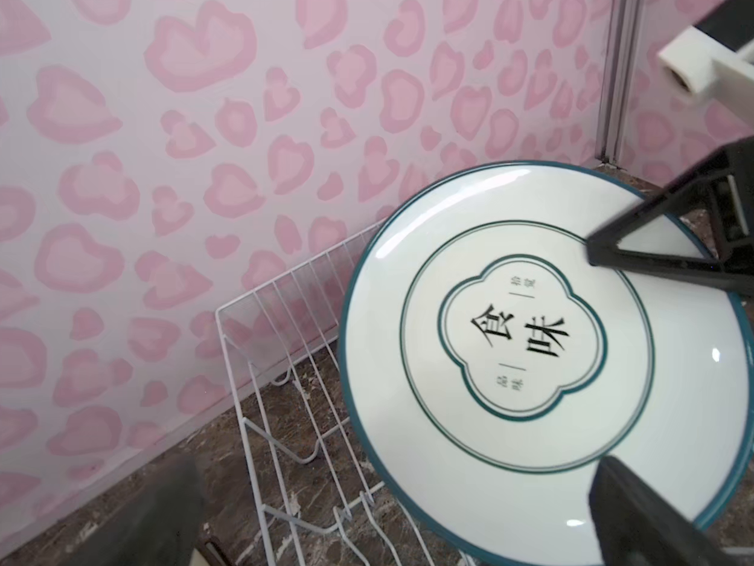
Query: Across the image, toward the round plate located at [522, 361], which way does the rack located at [349, 550] need to go? Left or right?
Result: Right.
Query: The rack located at [349, 550] is staying where it is; to get the round plate located at [522, 361] there, must it go farther from the camera or closer to it?
Result: Farther.
